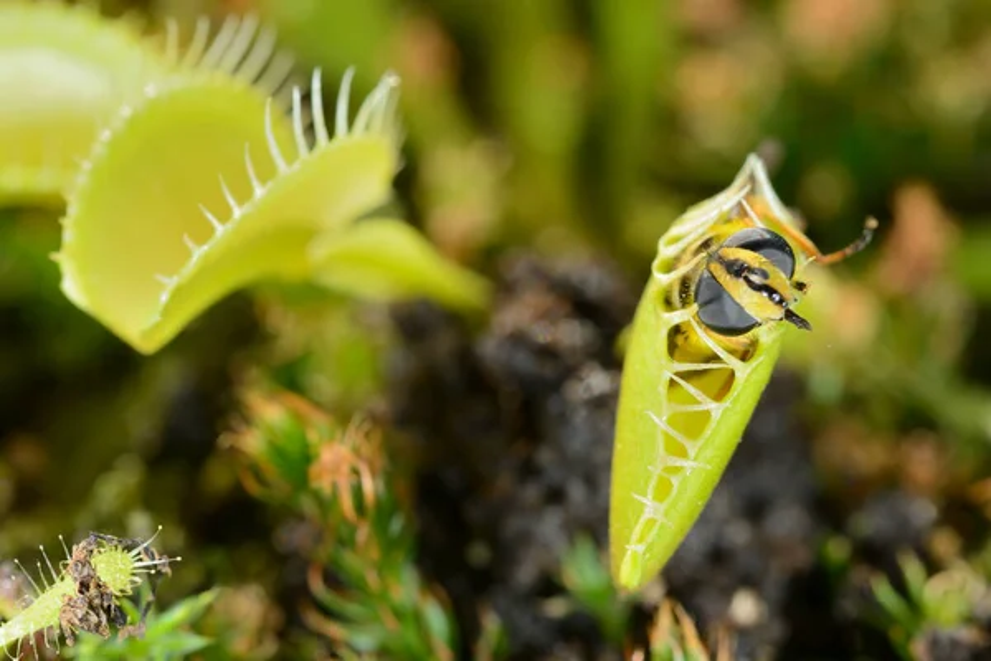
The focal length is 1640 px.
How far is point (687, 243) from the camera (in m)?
0.074
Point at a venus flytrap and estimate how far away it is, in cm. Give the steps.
Pixel: (238, 205)
Edges: (63, 222), (390, 192)
Size in the image = √((390 - 63)² + (222 - 192)²) = 328 px
Real size ≈ 1.8 cm
Distance = focal length · real size / size in the image = 1640 · 1.8 / 328 = 9.0 cm
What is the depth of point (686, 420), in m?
0.076
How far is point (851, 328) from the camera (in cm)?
11.4
